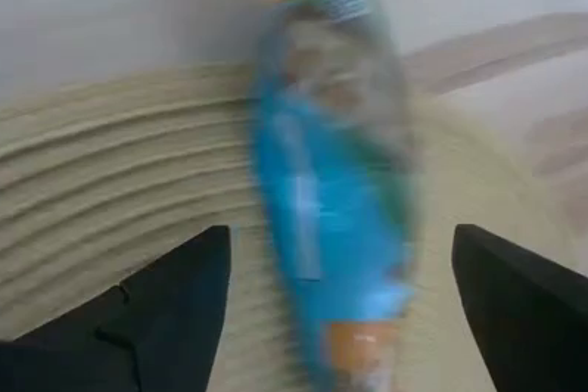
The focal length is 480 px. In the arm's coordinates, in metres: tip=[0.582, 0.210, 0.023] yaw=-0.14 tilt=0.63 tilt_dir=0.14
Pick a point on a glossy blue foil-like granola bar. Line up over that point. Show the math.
Glossy blue foil-like granola bar: pixel (329, 195)
Spot straight below the gripper: (323, 233)
Error right in the image ≈ 0.002 m
Error up in the image ≈ 0.009 m
Image right, in the arm's axes = (cos(yaw), sin(yaw)) = (cos(-0.14), sin(-0.14)) = (0.990, -0.140)
Image up, in the arm's axes = (-sin(yaw), cos(yaw)) = (0.140, 0.990)
Move = error right · image right + error up · image up = 0.002 · (0.990, -0.140) + 0.009 · (0.140, 0.990) = (0.003, 0.009) m
Target = tip + move = (0.582, 0.210) + (0.003, 0.009) = (0.585, 0.219) m
Length of the move = √(0.003² + 0.009²) = 0.009 m
Lined up to begin with (within 0.02 m)? 0.009 < 0.02, so yes
